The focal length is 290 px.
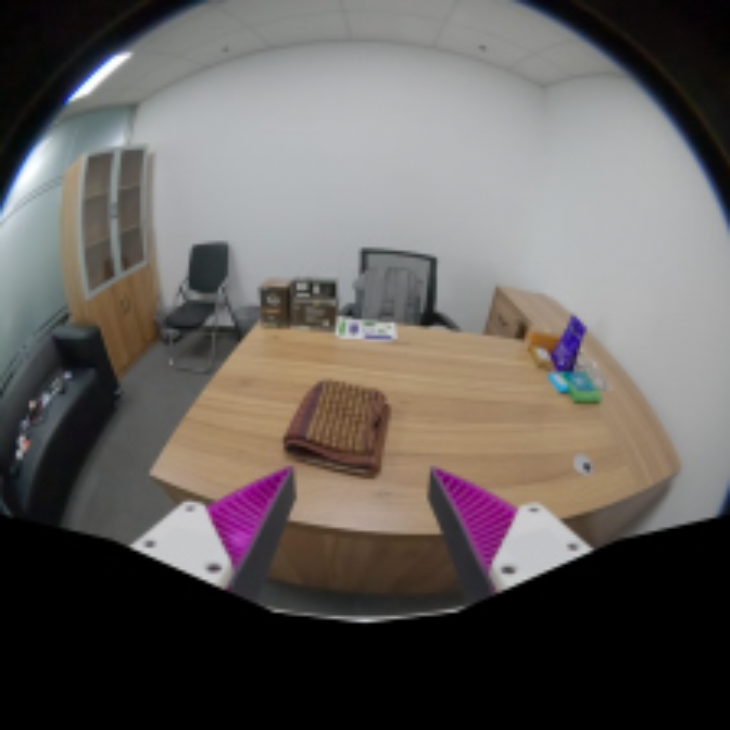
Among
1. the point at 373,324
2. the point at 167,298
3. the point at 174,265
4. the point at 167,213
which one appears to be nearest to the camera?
the point at 373,324

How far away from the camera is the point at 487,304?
80.17 inches

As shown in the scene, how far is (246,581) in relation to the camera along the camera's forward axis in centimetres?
6.6

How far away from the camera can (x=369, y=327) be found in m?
0.955

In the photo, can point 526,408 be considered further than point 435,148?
No

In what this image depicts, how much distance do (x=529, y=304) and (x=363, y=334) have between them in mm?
1079

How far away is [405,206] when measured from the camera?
5.528 feet

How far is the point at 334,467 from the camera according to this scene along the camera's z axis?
0.479 meters

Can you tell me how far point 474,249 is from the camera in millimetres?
1817

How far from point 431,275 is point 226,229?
59.68 inches

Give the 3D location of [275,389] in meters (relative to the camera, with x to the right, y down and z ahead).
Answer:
(-0.214, 0.060, 0.653)

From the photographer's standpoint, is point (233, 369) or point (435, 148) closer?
point (233, 369)

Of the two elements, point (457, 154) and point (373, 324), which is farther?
point (457, 154)

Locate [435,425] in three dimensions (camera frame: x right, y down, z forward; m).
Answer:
(0.151, 0.133, 0.597)

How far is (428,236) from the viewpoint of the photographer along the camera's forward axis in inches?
70.37

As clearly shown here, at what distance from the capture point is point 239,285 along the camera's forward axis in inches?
79.01

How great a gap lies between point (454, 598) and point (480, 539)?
111.4 cm

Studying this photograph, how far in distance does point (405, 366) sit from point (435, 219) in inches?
55.59

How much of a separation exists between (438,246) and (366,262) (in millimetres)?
707

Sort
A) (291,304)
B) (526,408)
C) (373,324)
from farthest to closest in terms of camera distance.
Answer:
(373,324) → (291,304) → (526,408)

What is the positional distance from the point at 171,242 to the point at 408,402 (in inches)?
91.49

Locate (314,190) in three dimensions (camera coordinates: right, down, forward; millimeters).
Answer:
(-340, -1156, 1630)

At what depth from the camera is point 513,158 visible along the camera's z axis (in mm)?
1394
